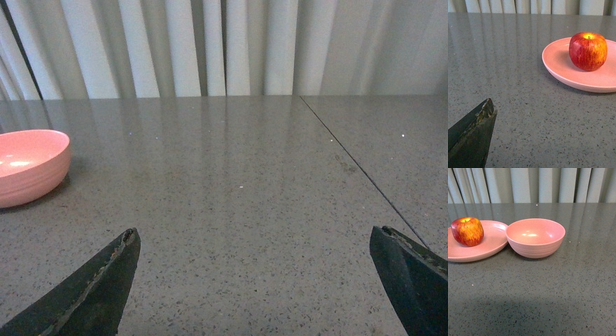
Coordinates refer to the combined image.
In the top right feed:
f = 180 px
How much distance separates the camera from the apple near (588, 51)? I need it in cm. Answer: Approximately 30.9 centimeters.
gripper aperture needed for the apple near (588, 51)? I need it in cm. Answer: Approximately 6.9 centimeters.
